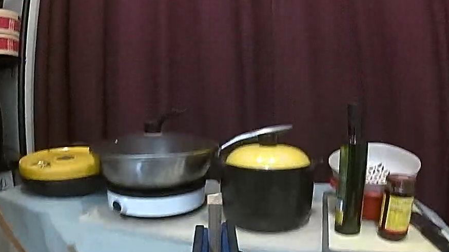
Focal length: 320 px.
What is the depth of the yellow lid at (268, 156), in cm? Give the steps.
Real size ≈ 17.5 cm
Opposite edges: (228, 156), (308, 157)
Apparent size = √((308 - 228)² + (157 - 156)²) = 80 px
Distance = focal length × real size / apparent size = 320 × 17.5 / 80 = 70.0 cm
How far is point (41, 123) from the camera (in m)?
1.175
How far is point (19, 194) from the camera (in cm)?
78.5
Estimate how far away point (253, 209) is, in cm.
66.3
